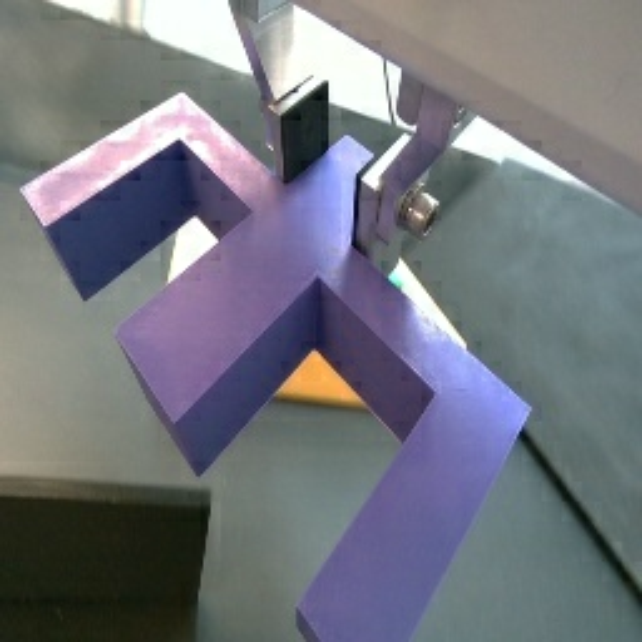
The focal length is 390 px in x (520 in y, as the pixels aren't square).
farthest of pixel 394,189 and pixel 124,467:
Pixel 124,467
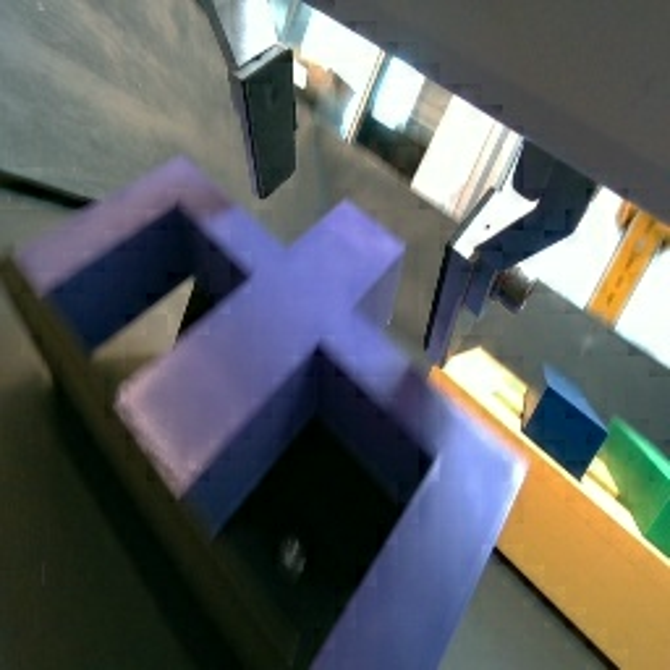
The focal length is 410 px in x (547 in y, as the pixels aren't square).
farthest of pixel 32,226 and pixel 420,103:
Pixel 420,103
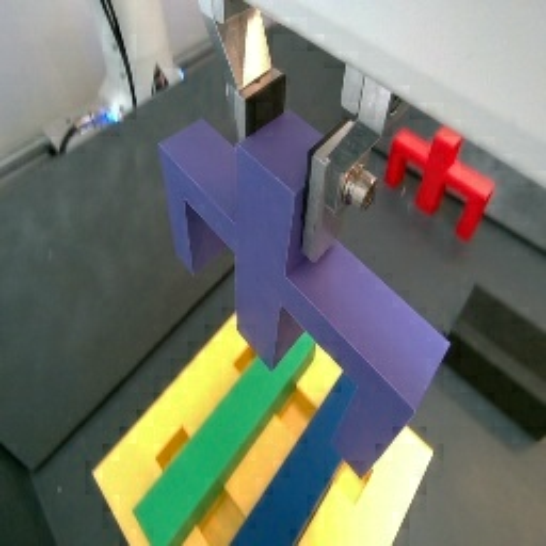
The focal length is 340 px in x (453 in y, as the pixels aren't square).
farthest of pixel 448,312 and pixel 414,483:
Pixel 448,312
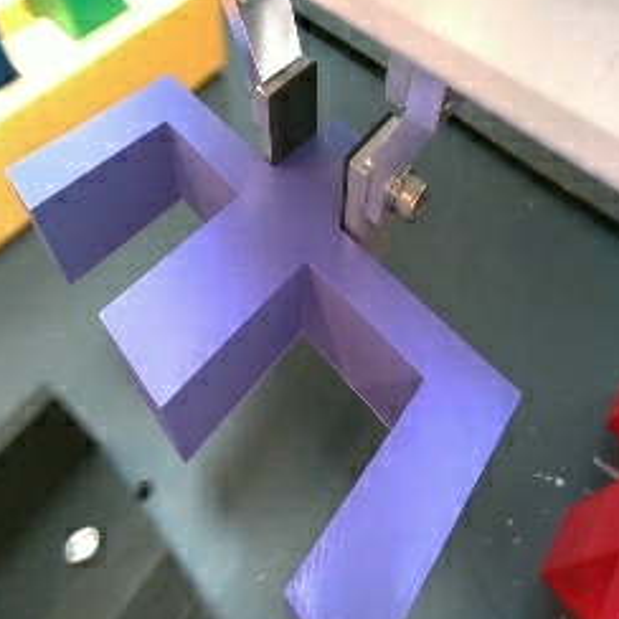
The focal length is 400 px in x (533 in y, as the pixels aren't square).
farthest of pixel 282,282 and pixel 610,280:
Pixel 610,280
